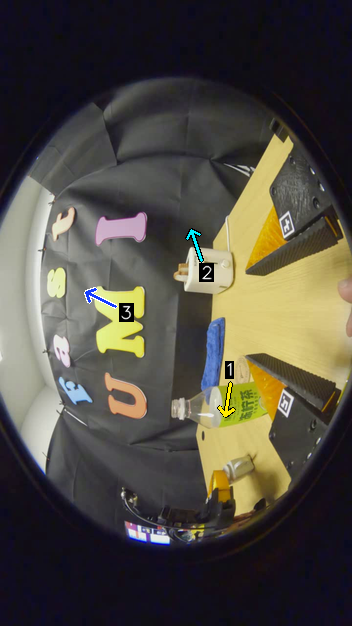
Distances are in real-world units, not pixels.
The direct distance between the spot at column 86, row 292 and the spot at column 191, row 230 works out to 71.9 cm.
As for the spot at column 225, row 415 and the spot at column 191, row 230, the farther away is the spot at column 191, row 230.
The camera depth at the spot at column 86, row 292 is 70.6 cm.
